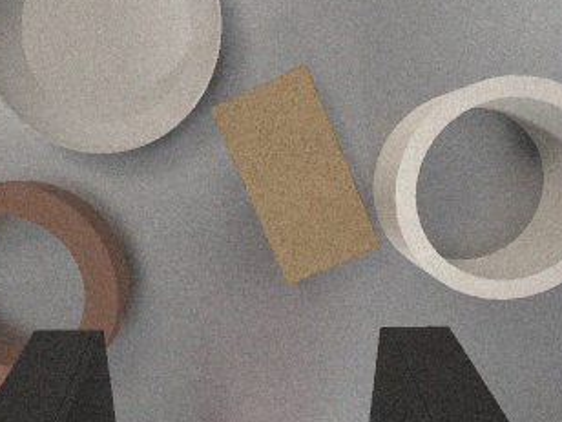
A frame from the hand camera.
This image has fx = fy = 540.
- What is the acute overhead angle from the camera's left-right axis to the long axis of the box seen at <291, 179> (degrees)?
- About 67°.
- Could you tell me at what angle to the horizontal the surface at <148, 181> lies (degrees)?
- About 0°.
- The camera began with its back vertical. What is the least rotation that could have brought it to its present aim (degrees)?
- About 84°.
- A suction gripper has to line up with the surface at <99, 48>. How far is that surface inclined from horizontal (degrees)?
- About 0°.
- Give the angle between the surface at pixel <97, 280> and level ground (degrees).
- About 0°.
